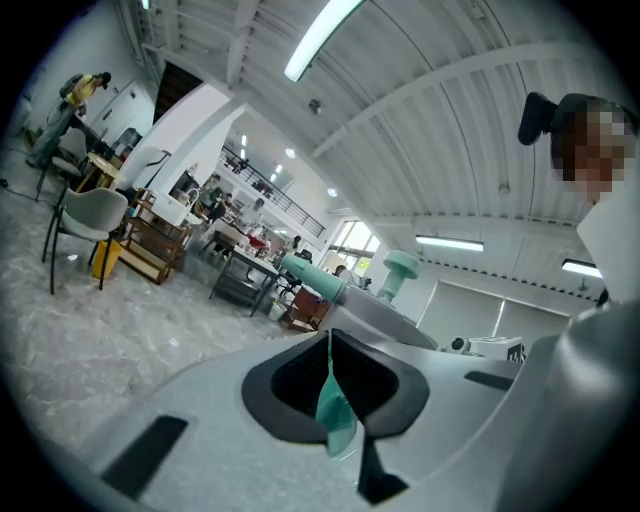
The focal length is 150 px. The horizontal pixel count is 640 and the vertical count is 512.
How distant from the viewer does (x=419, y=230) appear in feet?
9.404

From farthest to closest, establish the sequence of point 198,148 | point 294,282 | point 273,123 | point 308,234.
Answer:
point 308,234 → point 294,282 → point 273,123 → point 198,148

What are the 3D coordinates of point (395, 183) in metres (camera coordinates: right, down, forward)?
(1.169, -1.179, 2.187)

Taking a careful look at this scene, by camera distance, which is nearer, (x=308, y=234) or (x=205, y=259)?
(x=205, y=259)

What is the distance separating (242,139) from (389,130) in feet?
23.123

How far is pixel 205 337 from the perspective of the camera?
44.01 inches

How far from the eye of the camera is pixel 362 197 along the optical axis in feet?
9.970

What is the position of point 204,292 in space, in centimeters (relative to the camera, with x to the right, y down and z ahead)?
(-168.2, 51.9, 178.5)

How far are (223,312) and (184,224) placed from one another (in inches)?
47.30

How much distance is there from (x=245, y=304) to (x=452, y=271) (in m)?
4.788

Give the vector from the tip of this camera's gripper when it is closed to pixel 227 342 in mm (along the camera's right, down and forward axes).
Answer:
(-995, 839, 1167)

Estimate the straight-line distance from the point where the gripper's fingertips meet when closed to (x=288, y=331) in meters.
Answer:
2.668

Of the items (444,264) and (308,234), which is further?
(308,234)

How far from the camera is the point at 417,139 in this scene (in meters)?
1.337

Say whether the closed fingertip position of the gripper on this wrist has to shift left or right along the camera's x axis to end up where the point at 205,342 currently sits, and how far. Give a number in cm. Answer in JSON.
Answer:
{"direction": "left", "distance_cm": 108.8}

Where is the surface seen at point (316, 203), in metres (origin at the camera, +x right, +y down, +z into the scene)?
(-0.273, -2.044, 5.695)

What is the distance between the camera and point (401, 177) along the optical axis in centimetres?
200.0

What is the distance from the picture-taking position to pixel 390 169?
1987 mm

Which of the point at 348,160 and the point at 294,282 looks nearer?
the point at 348,160

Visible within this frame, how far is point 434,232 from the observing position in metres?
2.647

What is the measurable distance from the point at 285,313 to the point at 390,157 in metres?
3.050

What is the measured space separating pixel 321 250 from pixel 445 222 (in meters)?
4.354

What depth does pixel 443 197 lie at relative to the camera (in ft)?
5.956

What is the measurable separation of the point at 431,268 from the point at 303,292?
11.706 ft

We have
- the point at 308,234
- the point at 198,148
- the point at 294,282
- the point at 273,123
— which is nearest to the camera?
the point at 198,148

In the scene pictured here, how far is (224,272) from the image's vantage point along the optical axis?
186.9 centimetres

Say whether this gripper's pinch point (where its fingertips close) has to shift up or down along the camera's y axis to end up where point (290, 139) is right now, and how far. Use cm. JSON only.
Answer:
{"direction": "up", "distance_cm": 197.6}
